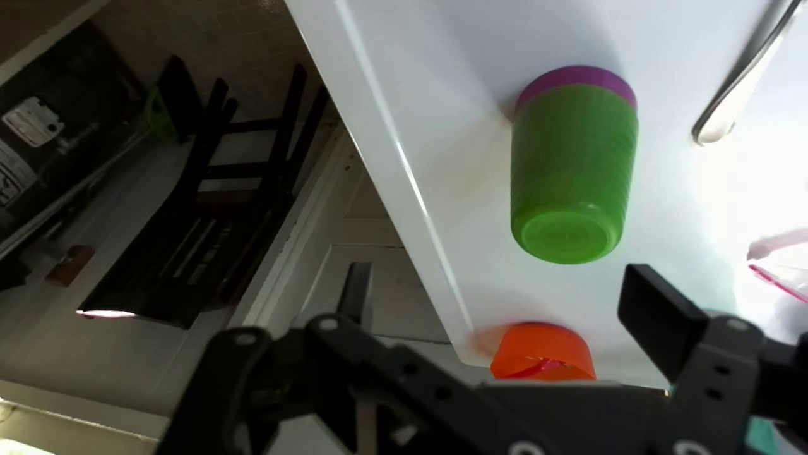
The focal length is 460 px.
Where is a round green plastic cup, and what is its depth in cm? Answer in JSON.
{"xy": [573, 167], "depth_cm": 23.4}
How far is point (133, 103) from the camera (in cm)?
164.5
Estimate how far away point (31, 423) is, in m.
1.123
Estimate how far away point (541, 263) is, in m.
0.443
